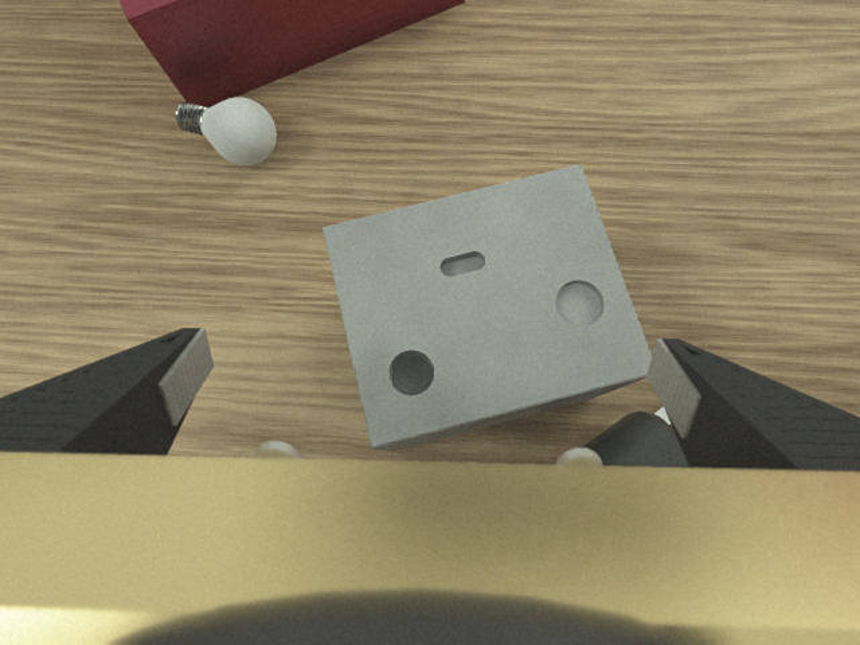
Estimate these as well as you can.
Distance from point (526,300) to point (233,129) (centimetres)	14.1
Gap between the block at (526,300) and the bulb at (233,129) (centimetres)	6.9
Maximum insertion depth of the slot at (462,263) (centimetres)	0.4
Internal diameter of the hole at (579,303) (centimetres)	1.4
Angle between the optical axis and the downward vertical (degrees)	14
